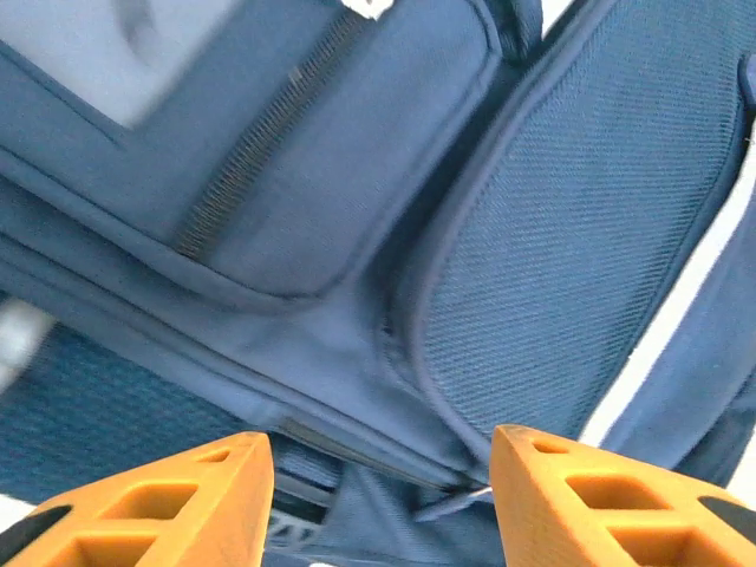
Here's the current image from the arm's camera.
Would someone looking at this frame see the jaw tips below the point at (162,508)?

No.

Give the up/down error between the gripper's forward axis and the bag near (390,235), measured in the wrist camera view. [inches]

Shift 0.9 in up to line up.

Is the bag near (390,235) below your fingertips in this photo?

No.

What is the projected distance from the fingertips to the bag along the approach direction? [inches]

Approximately 2.3 in.

